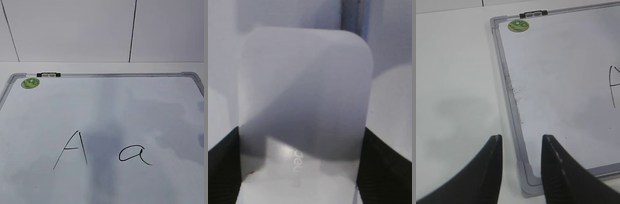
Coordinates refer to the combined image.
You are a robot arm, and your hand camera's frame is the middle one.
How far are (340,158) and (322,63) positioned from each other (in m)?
0.049

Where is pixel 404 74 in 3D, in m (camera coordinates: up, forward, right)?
(0.021, 0.162, 0.071)

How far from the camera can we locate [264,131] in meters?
0.102

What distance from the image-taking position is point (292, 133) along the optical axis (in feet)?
0.336

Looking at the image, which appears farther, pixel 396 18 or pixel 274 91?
pixel 396 18

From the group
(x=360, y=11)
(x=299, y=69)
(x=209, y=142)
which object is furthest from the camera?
(x=209, y=142)

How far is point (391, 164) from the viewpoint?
8.2 cm

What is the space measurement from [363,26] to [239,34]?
0.092 meters

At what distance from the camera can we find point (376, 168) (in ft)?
0.302

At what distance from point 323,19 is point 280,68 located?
0.074 meters

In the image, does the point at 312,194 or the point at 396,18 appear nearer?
the point at 312,194

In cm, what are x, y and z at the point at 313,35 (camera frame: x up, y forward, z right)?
(3.0, 9.3, 0.2)

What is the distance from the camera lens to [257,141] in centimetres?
10.4

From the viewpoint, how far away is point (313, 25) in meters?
0.151

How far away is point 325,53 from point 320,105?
2.4cm

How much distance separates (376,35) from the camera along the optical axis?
0.155 metres

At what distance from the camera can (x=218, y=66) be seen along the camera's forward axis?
16.2 centimetres

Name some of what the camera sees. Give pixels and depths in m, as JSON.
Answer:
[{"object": "eraser", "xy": [303, 93], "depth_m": 0.098}]
